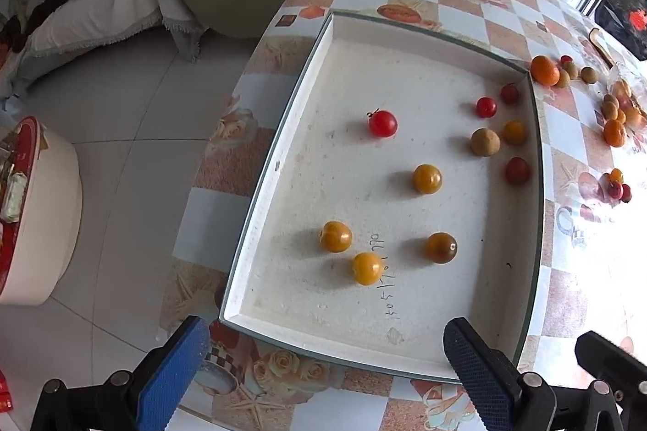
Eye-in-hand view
Operator: Right or left: which way would the small brown fruit near [484, 140] need to move to be horizontally centred in the frame?
A: right
B: left
Robot: B
Operator: Which way along the image's horizontal axis does the red tomato near [382, 123] need to go to meet the small brown fruit near [484, 140]? Choose left or right.
A: right
B: left
Robot: A
Operator: Which way must the white tray near [295, 295] move to reach the small brown fruit near [484, 140], left or right?
A: right
B: left
Robot: A
